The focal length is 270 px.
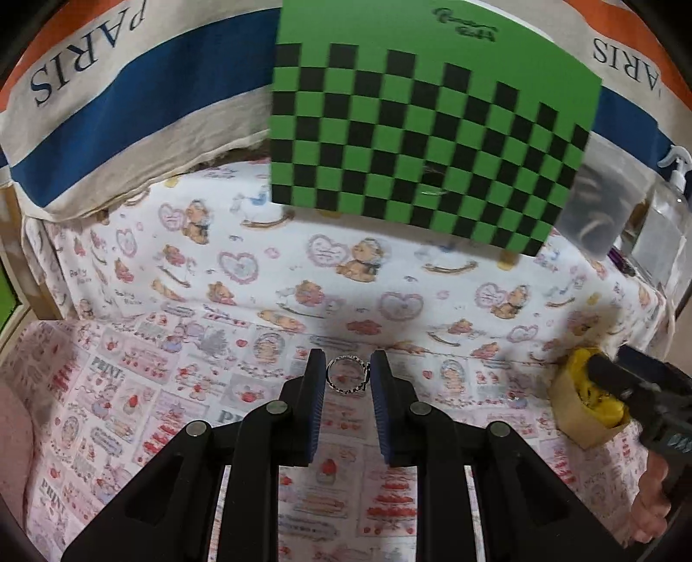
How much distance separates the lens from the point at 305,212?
16.8cm

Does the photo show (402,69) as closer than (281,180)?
Yes

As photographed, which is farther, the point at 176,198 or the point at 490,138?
the point at 176,198

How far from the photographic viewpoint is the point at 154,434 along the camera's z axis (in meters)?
0.14

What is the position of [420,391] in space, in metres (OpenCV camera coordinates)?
(0.068, 0.092, 0.216)

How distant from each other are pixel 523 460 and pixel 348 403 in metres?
0.17

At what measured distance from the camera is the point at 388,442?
2.68 inches

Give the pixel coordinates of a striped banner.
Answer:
[130,104]

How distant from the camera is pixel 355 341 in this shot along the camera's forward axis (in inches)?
9.76

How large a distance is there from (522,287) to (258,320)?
0.24 metres

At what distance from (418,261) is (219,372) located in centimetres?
18.4

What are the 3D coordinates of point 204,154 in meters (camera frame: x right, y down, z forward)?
(-0.111, -0.106, 0.170)

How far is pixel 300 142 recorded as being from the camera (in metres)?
0.12

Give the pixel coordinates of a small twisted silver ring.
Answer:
[347, 375]

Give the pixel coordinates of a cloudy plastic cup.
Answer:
(598, 216)

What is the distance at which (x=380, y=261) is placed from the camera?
18.4 cm

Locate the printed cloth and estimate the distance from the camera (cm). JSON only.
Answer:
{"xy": [242, 268], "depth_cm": 20.1}

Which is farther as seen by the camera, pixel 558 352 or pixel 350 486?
pixel 558 352

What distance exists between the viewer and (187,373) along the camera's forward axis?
0.640ft

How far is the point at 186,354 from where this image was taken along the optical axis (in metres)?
0.21

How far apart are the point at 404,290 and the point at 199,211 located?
0.17 m

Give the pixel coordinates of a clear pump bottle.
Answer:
(669, 216)

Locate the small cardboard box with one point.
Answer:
[574, 414]
